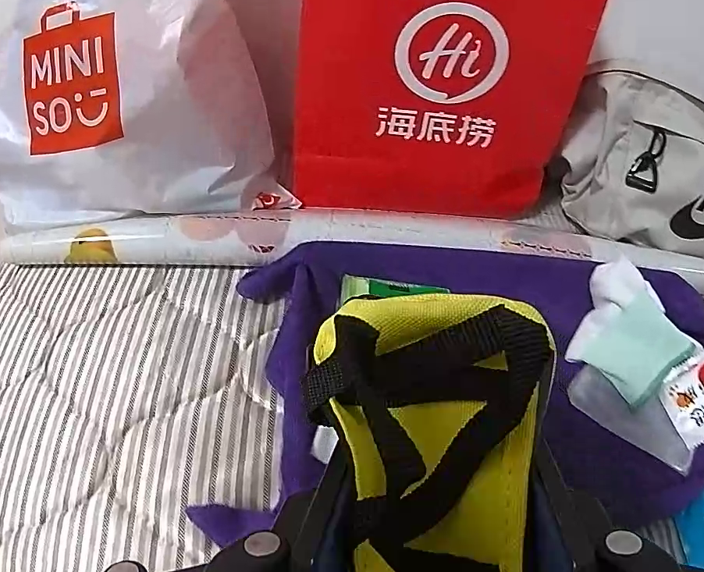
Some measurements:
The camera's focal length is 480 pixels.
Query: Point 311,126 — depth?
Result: 37.4 cm
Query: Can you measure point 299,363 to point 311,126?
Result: 20.1 cm
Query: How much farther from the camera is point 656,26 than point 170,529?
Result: 16.6 cm
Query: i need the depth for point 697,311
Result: 32.9 cm
